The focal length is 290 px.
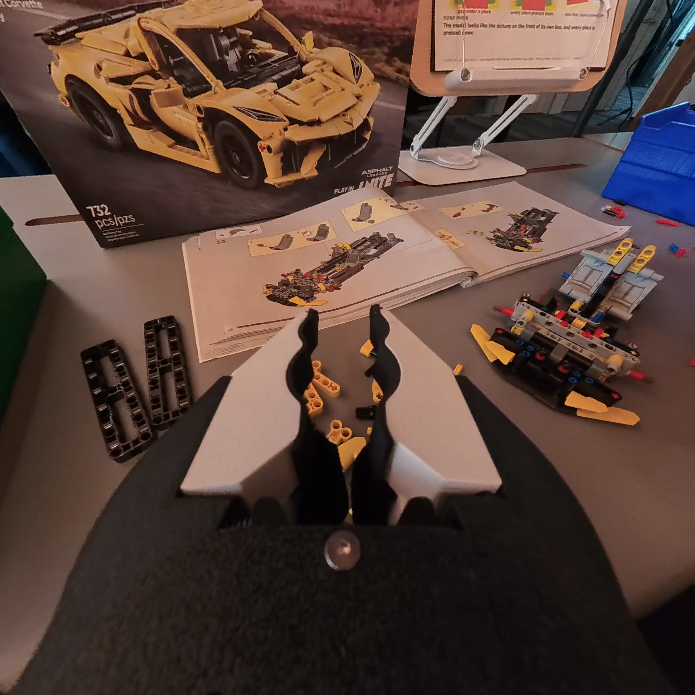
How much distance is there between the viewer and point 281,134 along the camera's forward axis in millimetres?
324

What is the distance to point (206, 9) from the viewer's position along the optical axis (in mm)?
242

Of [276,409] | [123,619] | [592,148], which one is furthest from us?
[592,148]

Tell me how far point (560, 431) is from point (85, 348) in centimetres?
35.9

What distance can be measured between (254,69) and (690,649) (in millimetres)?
479

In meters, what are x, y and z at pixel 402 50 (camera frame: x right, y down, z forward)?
(0.061, -0.329, 0.323)

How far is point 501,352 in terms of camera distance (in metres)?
0.221

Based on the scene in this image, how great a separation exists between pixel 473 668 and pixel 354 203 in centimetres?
39.8

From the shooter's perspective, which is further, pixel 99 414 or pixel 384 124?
pixel 384 124

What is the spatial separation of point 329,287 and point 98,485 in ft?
0.729

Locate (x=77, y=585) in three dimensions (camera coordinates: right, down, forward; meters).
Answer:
(-0.045, 0.040, 0.049)

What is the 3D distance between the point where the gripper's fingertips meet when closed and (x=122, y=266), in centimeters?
28.8

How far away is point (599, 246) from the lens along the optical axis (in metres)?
0.364

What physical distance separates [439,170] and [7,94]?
0.527m

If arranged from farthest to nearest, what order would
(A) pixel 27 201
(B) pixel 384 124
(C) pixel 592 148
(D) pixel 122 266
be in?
(C) pixel 592 148 > (A) pixel 27 201 > (B) pixel 384 124 > (D) pixel 122 266

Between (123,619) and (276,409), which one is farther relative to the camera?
(276,409)

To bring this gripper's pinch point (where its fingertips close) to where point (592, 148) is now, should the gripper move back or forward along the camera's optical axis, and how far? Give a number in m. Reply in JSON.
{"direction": "forward", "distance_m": 0.493}

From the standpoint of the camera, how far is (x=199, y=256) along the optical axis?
319mm

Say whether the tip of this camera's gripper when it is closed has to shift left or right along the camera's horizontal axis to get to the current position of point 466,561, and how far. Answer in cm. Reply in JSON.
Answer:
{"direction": "right", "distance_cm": 2.0}

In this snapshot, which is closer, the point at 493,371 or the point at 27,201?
the point at 493,371

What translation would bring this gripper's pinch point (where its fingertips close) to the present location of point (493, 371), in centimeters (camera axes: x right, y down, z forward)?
(11.5, 3.3, 7.7)

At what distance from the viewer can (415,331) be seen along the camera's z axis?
257mm

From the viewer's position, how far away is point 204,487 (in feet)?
0.207

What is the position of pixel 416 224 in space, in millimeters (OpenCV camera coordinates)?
(80, -142, 338)

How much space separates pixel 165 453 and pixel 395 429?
0.185 feet

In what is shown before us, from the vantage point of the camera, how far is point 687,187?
1.287ft

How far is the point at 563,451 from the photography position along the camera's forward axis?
0.188 meters
